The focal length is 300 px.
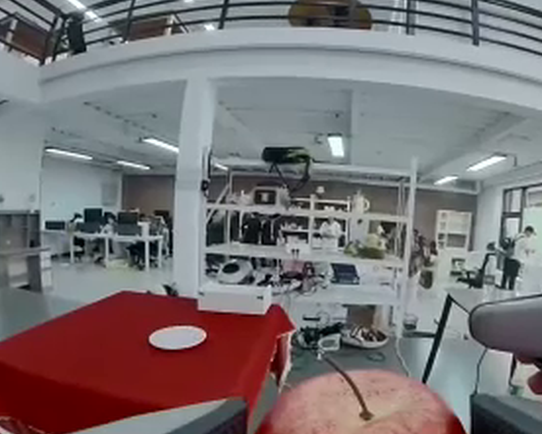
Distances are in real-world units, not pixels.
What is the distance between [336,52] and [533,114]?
2.060 meters

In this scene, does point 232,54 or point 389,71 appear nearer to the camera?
point 389,71

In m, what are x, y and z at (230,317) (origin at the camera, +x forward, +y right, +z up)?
(1.013, -0.148, -0.341)

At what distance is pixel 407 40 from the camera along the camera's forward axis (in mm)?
2299

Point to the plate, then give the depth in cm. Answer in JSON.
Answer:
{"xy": [177, 336], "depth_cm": 82.0}

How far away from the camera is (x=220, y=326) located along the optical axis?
0.920 metres

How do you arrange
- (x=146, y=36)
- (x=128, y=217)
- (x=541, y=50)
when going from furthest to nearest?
(x=128, y=217), (x=146, y=36), (x=541, y=50)

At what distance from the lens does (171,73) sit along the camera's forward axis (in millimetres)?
2982

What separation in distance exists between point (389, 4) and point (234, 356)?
350.7 cm

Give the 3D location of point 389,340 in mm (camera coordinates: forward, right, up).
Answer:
(2375, 1038, -1128)

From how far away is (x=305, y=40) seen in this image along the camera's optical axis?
2532 millimetres

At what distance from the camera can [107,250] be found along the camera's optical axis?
21.307 ft

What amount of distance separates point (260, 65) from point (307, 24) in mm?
763

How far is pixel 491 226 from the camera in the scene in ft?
17.132

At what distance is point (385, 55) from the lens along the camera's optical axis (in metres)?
2.426

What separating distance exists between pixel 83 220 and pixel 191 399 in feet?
24.449

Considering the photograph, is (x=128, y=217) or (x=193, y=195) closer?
(x=193, y=195)

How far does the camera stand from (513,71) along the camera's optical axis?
2042 mm
